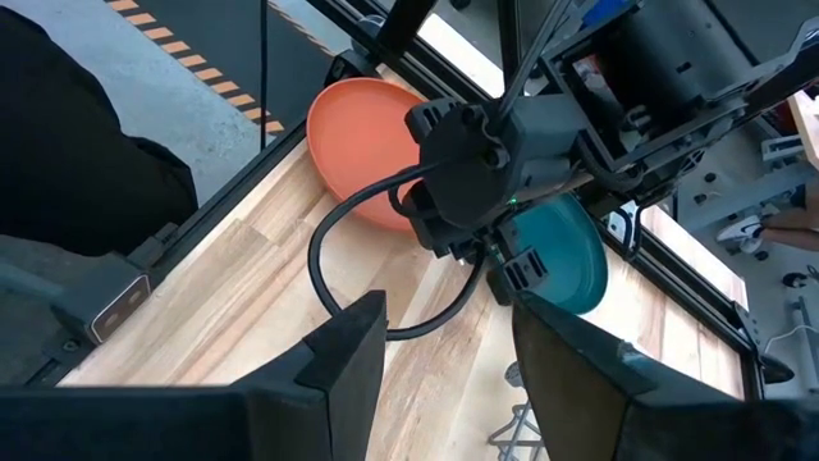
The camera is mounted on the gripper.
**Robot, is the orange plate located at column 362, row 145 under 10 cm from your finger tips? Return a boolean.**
false

